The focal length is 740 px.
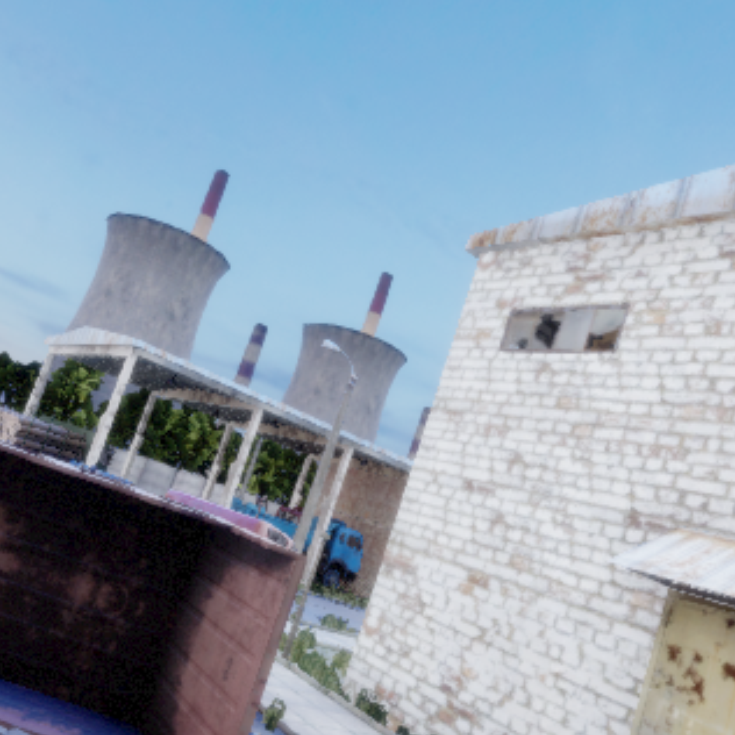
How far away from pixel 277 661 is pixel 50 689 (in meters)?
9.04

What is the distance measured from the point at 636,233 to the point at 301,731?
11484 mm

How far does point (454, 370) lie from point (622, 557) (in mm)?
7076

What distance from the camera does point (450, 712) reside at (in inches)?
568

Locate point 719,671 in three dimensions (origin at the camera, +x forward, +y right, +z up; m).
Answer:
(10.88, 4.76, -4.24)

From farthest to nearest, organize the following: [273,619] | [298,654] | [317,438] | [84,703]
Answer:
[317,438] > [298,654] > [84,703] > [273,619]

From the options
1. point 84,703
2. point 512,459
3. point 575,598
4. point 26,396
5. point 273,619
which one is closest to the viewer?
point 273,619

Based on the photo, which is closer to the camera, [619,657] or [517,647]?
[619,657]

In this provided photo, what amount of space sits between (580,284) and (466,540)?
583cm

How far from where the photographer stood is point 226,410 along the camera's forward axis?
45390 mm

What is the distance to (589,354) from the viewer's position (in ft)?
50.7

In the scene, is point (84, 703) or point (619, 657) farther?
point (619, 657)

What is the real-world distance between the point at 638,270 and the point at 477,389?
4063 millimetres

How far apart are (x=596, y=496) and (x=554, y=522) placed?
931mm

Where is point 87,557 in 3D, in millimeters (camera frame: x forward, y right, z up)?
(9808, -3925, -2667)

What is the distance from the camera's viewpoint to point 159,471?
60.0 metres

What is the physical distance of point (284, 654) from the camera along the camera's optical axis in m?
18.3

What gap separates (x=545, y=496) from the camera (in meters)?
14.9

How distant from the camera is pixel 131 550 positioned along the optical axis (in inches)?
392

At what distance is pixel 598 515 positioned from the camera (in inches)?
548

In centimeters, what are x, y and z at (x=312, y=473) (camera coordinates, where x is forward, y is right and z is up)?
(7451, -590, -1092)

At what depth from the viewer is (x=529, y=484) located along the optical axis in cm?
1525
